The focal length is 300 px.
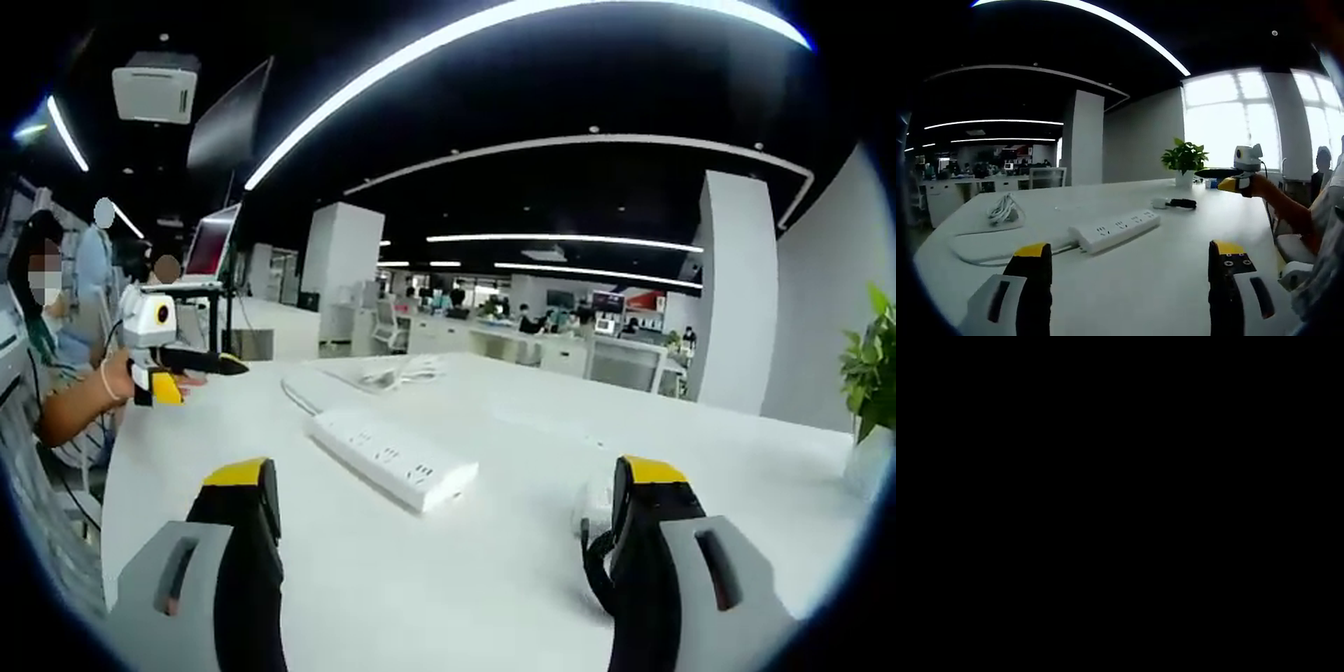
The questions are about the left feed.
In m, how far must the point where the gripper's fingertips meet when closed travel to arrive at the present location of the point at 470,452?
0.274

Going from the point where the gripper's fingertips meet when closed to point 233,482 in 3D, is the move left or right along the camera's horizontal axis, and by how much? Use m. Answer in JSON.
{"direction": "left", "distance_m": 0.080}

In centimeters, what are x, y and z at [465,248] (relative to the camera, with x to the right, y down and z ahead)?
(35.8, -154.1, 510.4)

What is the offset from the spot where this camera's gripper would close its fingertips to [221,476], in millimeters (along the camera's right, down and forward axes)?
(-87, -7, -57)

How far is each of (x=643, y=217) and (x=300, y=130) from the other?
14.470ft

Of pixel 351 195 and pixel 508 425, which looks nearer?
pixel 508 425

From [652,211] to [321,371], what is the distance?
164.85 inches

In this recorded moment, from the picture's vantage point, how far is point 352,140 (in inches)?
114.74

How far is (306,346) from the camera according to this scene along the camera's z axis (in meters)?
2.238

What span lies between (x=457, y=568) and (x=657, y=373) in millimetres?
1494

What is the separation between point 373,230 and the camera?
187.71 inches

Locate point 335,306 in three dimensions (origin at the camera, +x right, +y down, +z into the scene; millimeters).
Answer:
(-1748, -443, 4474)

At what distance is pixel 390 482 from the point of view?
26.2 cm

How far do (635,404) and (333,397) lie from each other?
74.9cm

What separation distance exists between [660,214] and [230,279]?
4.597m

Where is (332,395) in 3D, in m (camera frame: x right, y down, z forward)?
(-0.211, 0.113, 0.518)

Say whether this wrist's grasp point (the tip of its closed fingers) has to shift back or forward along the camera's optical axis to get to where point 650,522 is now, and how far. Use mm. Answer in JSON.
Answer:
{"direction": "back", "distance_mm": 71}

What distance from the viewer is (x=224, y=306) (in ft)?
5.142

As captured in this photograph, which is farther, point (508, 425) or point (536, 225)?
point (536, 225)

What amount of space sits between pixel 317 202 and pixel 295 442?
5564 mm

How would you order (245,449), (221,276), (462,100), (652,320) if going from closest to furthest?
(245,449)
(221,276)
(462,100)
(652,320)

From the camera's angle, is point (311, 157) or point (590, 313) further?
point (590, 313)

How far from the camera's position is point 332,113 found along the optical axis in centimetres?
205.7

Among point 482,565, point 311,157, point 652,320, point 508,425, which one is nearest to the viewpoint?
point 482,565

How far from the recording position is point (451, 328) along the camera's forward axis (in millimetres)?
3056

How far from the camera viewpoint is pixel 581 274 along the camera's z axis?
4.916m

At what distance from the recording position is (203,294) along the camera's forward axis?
65.5 centimetres
